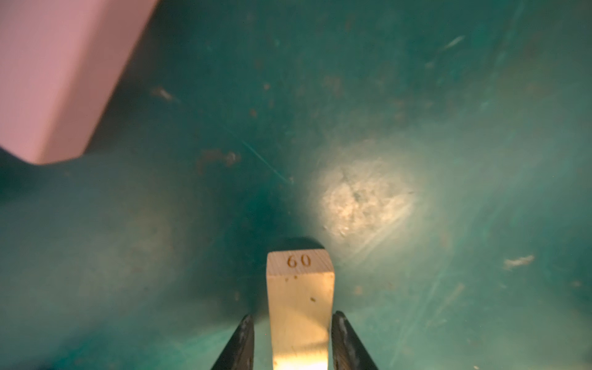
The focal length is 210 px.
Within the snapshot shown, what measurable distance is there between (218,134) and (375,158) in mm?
56

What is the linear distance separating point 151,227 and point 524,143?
0.144 metres

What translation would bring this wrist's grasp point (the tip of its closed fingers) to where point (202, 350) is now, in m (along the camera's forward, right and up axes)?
(0.010, -0.045, -0.020)

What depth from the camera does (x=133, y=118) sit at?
65 mm

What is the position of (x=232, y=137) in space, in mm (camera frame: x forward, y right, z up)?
(69, -21, 19)

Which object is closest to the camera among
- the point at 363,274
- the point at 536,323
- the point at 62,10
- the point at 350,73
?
the point at 62,10

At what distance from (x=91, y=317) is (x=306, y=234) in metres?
0.102

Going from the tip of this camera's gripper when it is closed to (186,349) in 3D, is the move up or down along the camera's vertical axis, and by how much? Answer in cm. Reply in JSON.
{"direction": "down", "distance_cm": 1.9}

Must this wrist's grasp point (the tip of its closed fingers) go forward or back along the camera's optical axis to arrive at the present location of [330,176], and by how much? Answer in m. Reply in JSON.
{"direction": "back", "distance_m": 0.017}

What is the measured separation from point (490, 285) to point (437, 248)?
4.1 cm

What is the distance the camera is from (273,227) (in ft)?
0.270

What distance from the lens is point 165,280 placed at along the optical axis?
8.7 cm

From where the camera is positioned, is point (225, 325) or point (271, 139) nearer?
point (271, 139)

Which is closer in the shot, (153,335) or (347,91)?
(347,91)

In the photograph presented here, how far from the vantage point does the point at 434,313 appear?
107mm

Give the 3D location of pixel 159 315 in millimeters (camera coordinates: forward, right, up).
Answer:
(94, -61, -49)

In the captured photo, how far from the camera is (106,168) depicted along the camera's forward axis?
2.74 inches

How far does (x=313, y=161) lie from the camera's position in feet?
0.244

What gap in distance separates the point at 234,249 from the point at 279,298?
0.083 ft

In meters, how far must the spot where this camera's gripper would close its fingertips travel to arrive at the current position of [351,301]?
0.030

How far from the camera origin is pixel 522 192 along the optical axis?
0.085 m

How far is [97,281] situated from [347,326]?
0.104 metres

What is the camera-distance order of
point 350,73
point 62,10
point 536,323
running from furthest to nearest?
point 536,323 > point 350,73 > point 62,10

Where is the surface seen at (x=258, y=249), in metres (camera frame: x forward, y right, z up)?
(0.085, -0.014, -0.019)

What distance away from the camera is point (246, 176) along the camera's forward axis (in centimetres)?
7.4

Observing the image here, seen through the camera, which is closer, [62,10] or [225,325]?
[62,10]

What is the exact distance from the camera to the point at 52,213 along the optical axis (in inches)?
2.89
